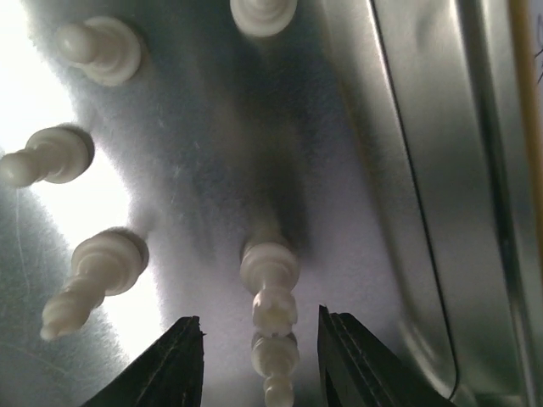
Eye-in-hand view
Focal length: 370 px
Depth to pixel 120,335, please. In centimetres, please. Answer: 11.9cm
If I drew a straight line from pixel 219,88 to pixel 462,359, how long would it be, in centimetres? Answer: 12.3cm
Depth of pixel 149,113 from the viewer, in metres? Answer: 0.099m
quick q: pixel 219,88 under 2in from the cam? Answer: nope
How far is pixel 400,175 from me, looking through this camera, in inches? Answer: 4.3in
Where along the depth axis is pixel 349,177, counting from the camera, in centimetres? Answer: 10.8cm
